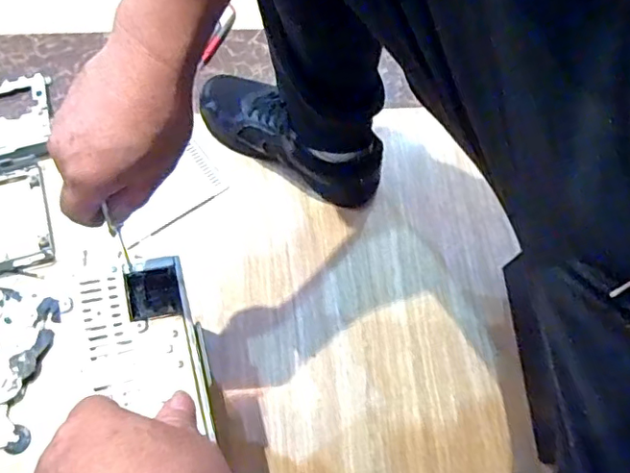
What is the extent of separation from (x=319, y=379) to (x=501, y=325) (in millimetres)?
231

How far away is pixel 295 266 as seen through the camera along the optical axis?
2.252 feet

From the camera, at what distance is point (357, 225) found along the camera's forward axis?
0.715 m

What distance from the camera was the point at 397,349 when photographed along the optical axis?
2.165ft

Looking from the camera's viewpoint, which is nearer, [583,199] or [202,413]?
[583,199]

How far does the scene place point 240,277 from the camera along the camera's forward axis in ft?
2.207

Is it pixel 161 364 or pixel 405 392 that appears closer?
pixel 161 364

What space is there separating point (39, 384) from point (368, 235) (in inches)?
16.84

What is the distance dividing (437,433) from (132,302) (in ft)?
1.222

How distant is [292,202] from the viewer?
0.721 m

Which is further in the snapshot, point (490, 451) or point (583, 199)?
point (490, 451)

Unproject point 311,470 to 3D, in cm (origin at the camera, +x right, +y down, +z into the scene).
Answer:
(-0.4, 25.2, 59.5)

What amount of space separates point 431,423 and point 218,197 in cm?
37.4

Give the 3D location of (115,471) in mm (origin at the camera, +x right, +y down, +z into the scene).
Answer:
(-64, 75, 172)

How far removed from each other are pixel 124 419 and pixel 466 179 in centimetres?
64.4

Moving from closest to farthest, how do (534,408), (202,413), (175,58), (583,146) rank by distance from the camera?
(175,58)
(583,146)
(202,413)
(534,408)

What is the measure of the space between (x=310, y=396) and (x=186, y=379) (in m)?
0.223

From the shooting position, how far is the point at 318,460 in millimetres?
598

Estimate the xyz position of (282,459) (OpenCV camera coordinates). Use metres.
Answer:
(-0.035, 0.241, 0.598)

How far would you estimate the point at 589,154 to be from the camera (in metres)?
0.330

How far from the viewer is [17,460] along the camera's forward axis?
568 mm

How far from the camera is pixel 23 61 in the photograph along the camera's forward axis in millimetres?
767

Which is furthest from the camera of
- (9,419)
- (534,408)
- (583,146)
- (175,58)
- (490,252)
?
(490,252)
